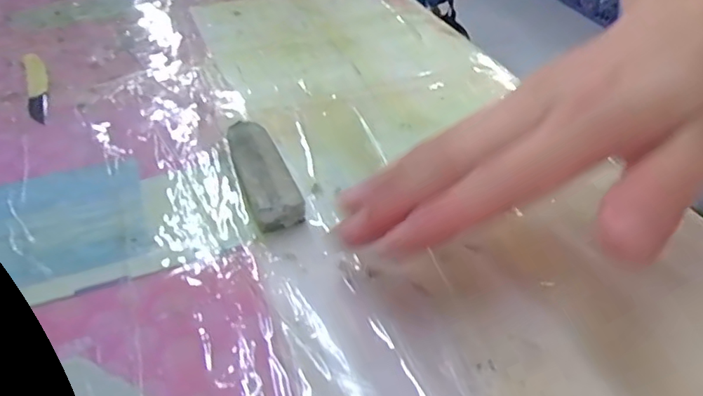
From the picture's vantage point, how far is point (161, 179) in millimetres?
250

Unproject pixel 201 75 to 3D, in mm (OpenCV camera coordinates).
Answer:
(-90, -73, 324)

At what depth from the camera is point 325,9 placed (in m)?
0.422

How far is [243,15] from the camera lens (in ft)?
1.300

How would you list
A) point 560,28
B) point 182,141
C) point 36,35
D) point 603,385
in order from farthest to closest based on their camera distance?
point 560,28
point 36,35
point 182,141
point 603,385

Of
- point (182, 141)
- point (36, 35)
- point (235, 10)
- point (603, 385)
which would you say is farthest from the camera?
point (235, 10)

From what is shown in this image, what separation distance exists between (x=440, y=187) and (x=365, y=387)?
70 mm

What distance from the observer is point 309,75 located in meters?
0.329

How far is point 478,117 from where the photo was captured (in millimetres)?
201

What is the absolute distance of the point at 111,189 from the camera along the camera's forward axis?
0.798ft

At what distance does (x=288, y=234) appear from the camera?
0.736 feet

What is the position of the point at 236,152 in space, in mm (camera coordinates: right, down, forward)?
(-52, -21, 247)

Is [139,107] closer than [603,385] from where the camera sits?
No

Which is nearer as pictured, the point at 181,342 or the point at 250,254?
the point at 181,342

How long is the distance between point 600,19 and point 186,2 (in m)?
2.278

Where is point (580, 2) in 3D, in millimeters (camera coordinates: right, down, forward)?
(956, -815, 2258)

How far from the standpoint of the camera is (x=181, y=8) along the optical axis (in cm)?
39.8

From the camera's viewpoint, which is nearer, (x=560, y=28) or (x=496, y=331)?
(x=496, y=331)

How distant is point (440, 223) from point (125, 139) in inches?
6.91

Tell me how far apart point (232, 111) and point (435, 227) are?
16.2cm

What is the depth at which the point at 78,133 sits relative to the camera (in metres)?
0.274

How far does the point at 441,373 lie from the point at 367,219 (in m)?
0.057

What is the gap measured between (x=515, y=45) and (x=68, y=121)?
98.51 inches
